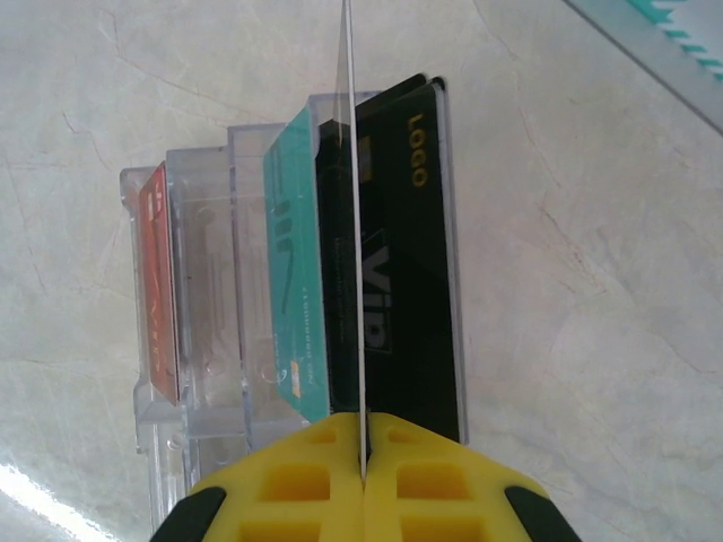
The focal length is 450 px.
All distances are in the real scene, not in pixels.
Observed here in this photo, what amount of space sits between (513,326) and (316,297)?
0.138 meters

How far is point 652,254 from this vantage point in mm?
227

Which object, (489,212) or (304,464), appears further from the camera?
(489,212)

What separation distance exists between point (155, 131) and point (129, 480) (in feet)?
0.525

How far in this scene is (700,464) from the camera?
0.750 ft

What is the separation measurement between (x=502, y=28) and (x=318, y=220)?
6.86 inches

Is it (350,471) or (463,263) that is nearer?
(350,471)

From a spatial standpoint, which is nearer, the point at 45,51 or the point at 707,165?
the point at 45,51

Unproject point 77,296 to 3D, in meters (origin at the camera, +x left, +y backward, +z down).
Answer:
(0.126, -0.199, 0.011)

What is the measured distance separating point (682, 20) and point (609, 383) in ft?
0.639

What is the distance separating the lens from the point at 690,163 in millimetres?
229

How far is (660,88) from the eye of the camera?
22.8cm

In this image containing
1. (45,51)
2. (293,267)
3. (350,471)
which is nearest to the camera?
(350,471)

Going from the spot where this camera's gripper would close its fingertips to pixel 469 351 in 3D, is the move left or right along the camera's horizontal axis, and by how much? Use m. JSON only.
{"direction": "right", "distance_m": 0.054}

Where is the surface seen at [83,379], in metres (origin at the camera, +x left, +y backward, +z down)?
(0.123, -0.199, 0.049)

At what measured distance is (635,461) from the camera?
225 millimetres

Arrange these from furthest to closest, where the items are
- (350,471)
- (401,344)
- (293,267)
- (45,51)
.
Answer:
(45,51)
(293,267)
(401,344)
(350,471)

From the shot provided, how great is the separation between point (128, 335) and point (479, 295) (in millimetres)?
166

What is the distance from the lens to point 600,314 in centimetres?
22.3

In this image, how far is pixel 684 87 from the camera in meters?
0.239

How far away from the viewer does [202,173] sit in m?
0.203

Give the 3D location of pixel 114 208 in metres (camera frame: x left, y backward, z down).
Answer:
(0.110, -0.201, -0.029)

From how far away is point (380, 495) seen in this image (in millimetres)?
61

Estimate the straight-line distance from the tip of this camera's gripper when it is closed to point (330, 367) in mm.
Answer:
24

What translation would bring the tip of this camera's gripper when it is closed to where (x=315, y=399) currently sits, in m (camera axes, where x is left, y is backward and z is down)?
(0.012, -0.026, -0.001)

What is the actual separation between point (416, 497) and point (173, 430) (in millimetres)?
164

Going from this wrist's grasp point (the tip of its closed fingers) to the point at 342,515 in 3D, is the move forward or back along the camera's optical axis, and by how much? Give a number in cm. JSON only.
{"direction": "back", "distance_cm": 3.6}
